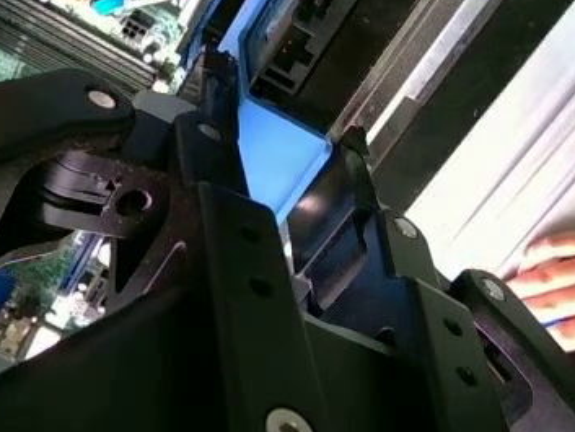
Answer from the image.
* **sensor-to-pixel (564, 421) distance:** 4in
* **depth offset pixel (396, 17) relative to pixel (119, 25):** -8in
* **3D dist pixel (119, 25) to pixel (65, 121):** 11in
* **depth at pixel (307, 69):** 6in
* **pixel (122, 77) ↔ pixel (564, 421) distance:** 12in
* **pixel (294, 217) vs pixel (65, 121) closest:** pixel (65, 121)
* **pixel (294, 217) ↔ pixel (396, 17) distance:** 2in
